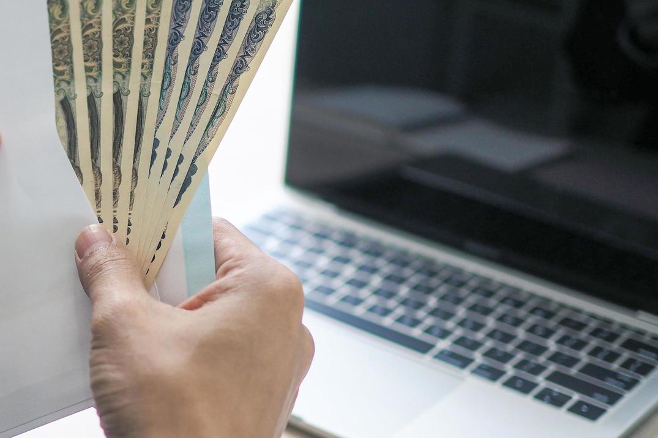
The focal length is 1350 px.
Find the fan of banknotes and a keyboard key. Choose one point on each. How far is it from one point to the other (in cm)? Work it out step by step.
Fan of banknotes: at (158, 46), depth ~ 49.6 cm
Keyboard key: at (372, 328), depth ~ 61.0 cm
Gap in the image plane ~ 15.0 cm
Depth gap = 61.0 - 49.6 = 11.4 cm
Distance = sqrt(gap in the image plane**2 + depth gap**2) = sqrt(15.0**2 + 11.4**2) = 18.8 cm
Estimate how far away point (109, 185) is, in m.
0.505
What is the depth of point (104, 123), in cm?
50.1
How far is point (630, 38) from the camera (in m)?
0.600
